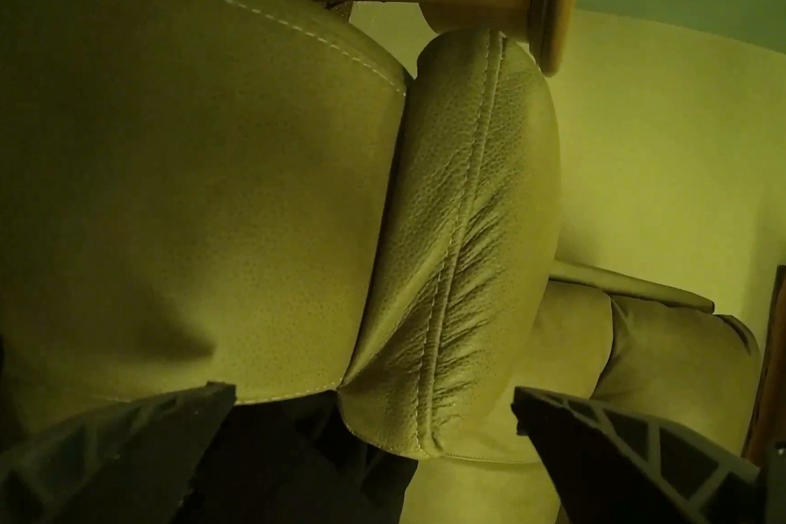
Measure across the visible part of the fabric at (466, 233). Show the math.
Real size ≈ 17.0 cm
Edges: (416, 457), (511, 41)
Size in pixels = √((511 - 416)² + (457 - 41)²) = 427 px
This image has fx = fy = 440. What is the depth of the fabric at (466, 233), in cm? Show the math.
Distance from the camera = focal length × real size / size in pixels = 440 × 17.0 / 427 = 17.5 cm
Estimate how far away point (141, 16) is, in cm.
10.8
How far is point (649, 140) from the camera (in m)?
1.091
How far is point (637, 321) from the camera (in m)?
0.627
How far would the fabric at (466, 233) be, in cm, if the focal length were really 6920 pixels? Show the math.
Distance from the camera = focal length × real size / size in pixels = 6920 × 17.0 / 427 = 275.5 cm
